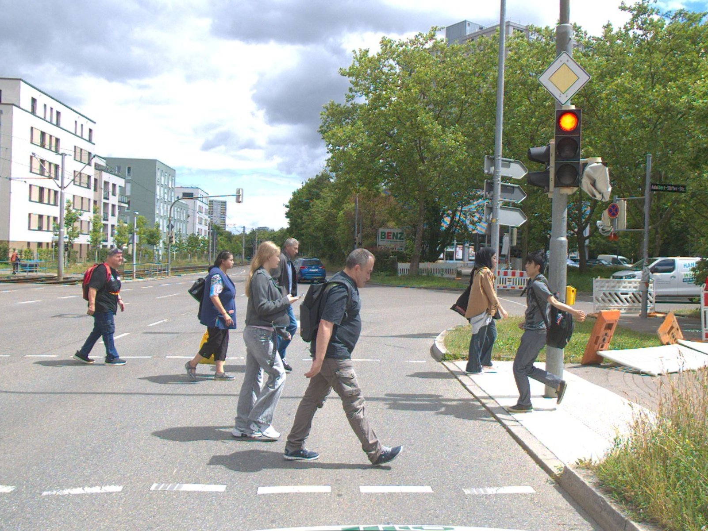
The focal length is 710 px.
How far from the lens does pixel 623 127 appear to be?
3841 centimetres

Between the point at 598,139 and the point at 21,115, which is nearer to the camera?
the point at 598,139

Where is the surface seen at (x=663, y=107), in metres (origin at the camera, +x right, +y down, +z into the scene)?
(13.26, -6.44, 30.46)

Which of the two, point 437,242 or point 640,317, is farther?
point 437,242

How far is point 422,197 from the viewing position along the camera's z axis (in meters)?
45.0

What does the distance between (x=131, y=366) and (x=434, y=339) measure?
241 inches

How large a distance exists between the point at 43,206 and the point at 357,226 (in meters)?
40.0

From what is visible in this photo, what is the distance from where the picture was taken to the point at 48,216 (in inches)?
3143

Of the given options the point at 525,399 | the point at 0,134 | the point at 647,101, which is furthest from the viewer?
the point at 0,134

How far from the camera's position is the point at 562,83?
25.6ft

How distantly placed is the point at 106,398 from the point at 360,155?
118 feet

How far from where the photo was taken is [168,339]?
1326 centimetres

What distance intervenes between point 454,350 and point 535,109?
29.0 metres

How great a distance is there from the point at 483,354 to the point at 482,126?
118 ft

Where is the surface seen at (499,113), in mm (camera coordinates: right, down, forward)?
(2842, -2829, 13937)

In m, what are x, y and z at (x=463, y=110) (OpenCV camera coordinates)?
(6.89, -9.28, 44.81)

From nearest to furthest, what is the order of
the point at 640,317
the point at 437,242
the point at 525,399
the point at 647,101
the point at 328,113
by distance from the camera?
the point at 525,399
the point at 640,317
the point at 647,101
the point at 328,113
the point at 437,242

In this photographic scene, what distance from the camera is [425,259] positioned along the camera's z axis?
53.6 meters

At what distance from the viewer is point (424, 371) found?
9.93m

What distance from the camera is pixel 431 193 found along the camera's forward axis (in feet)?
153

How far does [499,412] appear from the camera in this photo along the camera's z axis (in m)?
7.25

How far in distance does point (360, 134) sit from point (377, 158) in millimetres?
3418

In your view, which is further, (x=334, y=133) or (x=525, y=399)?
(x=334, y=133)
